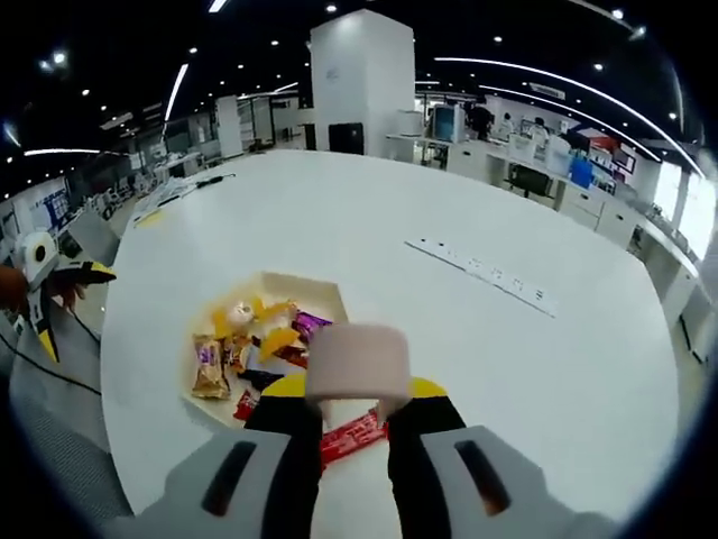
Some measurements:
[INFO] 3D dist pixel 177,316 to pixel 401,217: 48 cm.
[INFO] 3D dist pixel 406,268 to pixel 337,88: 314 cm.
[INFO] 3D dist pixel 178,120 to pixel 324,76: 474 cm.
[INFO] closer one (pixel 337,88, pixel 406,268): Pixel 406,268.
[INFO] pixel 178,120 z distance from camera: 396 cm.
